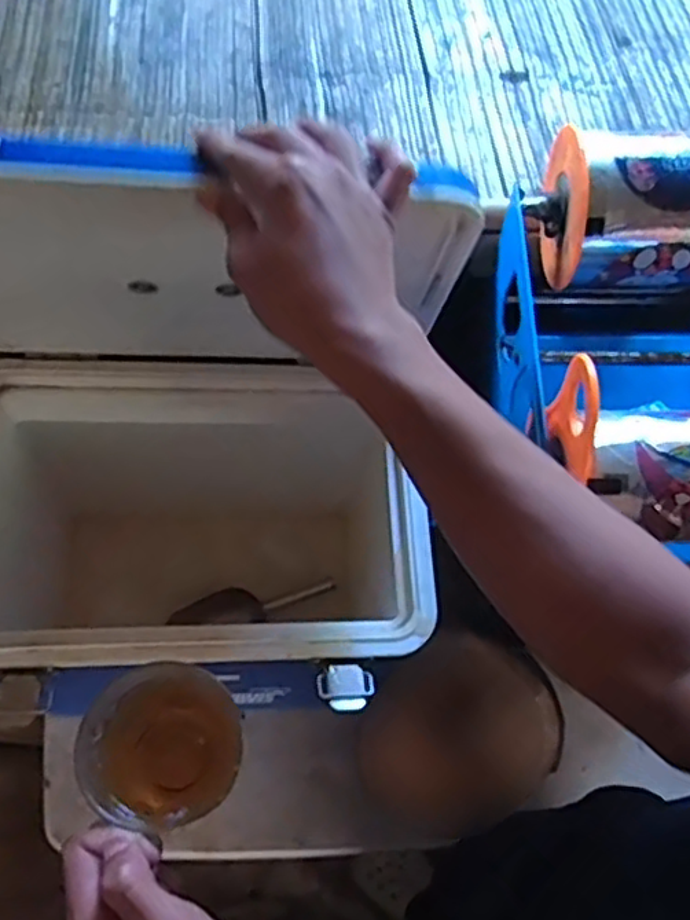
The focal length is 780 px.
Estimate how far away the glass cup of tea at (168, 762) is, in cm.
41.8
